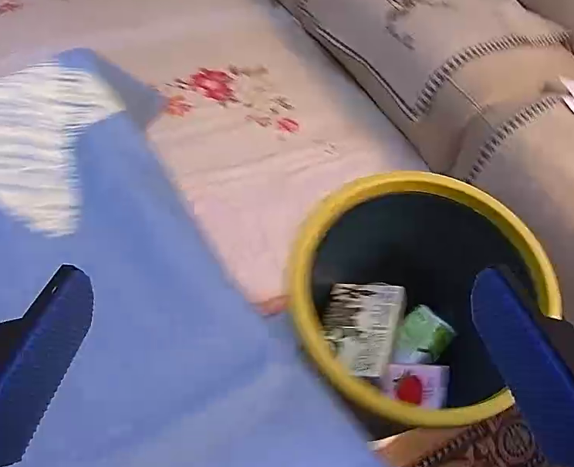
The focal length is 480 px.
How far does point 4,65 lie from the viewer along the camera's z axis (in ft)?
3.79

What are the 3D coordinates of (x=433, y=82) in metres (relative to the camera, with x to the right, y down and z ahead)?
(0.317, -0.314, 0.950)

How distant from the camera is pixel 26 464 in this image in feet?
0.69

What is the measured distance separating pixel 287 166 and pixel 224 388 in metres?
0.83

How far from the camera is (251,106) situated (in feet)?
3.81

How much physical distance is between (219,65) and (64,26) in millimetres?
565

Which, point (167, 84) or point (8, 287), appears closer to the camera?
point (8, 287)

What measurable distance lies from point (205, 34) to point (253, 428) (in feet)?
4.33

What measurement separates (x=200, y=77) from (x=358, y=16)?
450mm

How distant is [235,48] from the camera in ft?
4.28

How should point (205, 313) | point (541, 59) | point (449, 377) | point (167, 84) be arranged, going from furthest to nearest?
point (167, 84), point (541, 59), point (449, 377), point (205, 313)

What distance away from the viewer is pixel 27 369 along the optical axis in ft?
0.25

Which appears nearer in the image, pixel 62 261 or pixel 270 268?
pixel 62 261

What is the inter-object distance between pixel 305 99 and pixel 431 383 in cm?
92.0

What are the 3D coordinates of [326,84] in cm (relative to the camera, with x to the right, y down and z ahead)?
(11.0, -40.3, 124.8)

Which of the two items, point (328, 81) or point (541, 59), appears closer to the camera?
point (541, 59)

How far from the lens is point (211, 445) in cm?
23.7

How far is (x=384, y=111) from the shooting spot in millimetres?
1156

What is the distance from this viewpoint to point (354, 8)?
3.637ft

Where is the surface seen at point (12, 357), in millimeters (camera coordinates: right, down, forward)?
(-49, 25, 74)

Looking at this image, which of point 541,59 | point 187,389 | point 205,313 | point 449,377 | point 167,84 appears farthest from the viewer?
point 167,84

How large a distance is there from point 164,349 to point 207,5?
1445 millimetres

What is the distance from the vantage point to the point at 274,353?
0.27 m
